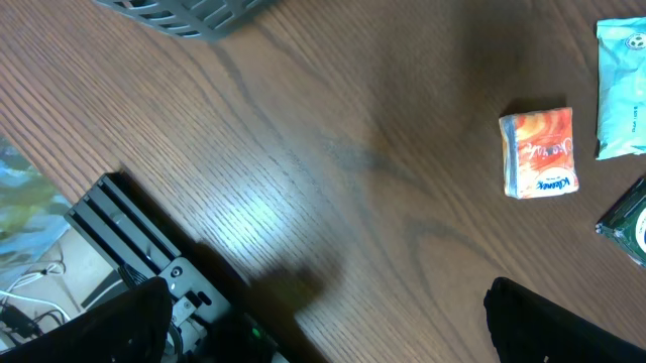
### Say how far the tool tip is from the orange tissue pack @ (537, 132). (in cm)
25.9

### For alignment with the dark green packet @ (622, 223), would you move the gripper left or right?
right

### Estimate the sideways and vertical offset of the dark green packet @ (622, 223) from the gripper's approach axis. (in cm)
26.2 to the right / 8.6 down

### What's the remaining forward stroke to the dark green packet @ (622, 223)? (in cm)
17.1

